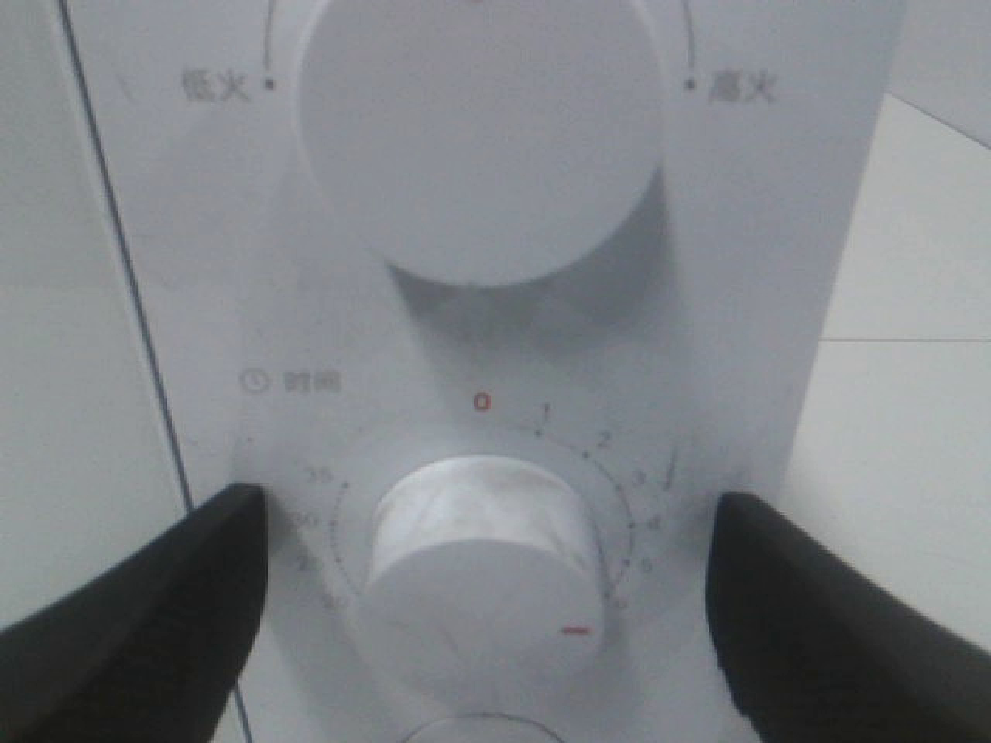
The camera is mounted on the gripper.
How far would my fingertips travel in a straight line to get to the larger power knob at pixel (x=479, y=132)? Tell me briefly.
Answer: The distance separating the larger power knob at pixel (x=479, y=132) from the fingertips is 6.8 centimeters.
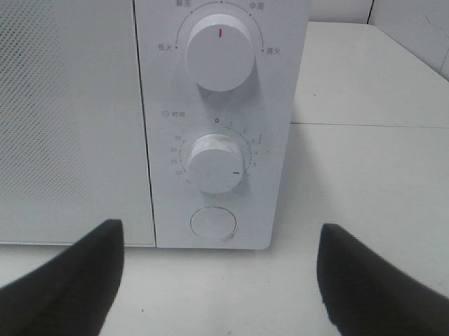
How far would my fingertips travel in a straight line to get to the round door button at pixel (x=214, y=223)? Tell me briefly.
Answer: The distance separating the round door button at pixel (x=214, y=223) from the fingertips is 15.2 centimeters.
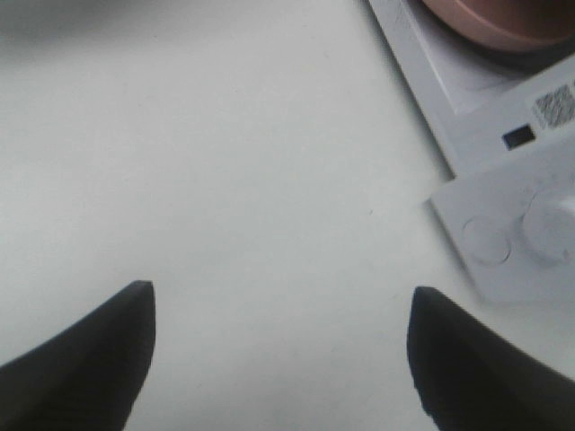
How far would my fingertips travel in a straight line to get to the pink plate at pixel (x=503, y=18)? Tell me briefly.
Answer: The distance separating the pink plate at pixel (x=503, y=18) from the fingertips is 34.8 centimeters.
